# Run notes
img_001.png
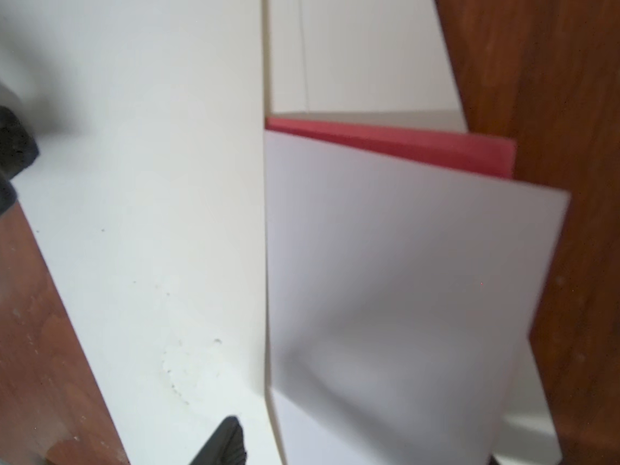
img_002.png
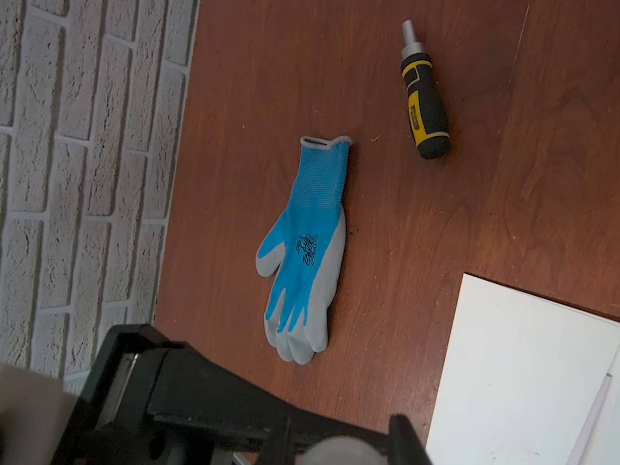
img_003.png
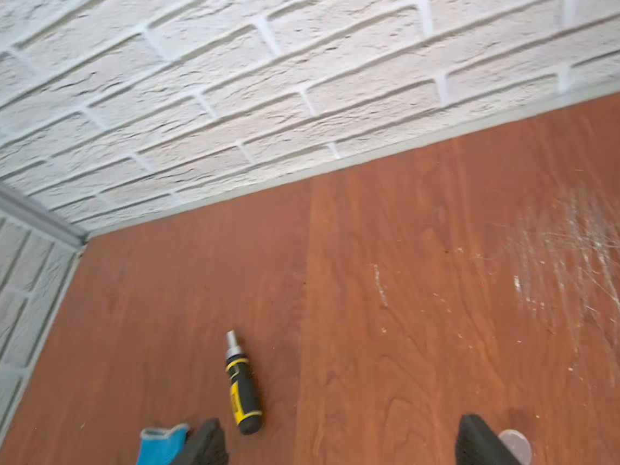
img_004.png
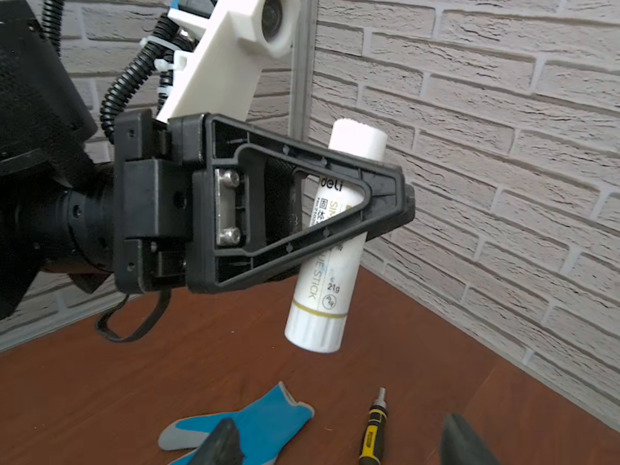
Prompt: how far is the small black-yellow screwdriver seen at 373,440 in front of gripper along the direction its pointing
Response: 23.0 centimeters.

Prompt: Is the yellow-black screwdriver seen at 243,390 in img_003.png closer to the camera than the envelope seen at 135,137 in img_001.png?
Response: No.

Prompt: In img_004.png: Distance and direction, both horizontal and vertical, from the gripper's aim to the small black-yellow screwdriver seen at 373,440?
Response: 4.5 centimeters to the right; 33.4 centimeters down.

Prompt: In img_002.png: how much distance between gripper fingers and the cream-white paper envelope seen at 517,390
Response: 21.8 centimeters.

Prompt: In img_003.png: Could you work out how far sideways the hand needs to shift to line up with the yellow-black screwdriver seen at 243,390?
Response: 10.3 centimeters to the left.

